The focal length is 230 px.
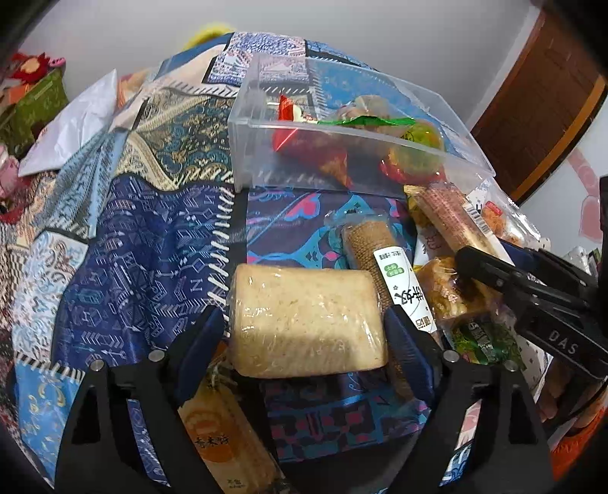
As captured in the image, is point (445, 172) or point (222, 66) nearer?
point (445, 172)

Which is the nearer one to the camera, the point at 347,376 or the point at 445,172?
the point at 347,376

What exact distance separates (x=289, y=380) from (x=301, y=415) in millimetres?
22

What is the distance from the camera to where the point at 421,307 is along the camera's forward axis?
0.395 ft

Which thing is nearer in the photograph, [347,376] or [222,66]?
[347,376]

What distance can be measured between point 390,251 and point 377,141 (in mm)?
81

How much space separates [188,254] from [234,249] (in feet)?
0.111

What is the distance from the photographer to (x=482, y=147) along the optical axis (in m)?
1.477

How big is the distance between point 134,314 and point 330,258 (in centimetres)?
13.7

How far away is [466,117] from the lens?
150.2cm

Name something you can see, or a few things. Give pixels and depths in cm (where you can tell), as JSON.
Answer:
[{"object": "clear bin", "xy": [342, 152]}, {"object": "patterned bench", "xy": [160, 243], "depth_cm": 16.1}]

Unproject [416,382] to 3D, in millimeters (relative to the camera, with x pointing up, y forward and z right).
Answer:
(-48, 65, 39)

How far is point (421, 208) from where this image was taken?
16.7 cm

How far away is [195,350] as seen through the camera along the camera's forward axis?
0.072 meters

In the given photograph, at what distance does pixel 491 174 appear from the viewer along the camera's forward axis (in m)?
0.177

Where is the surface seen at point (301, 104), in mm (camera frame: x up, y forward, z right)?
(188, 273, -4)

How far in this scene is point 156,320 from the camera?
0.125 meters

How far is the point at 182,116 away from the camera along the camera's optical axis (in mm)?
241
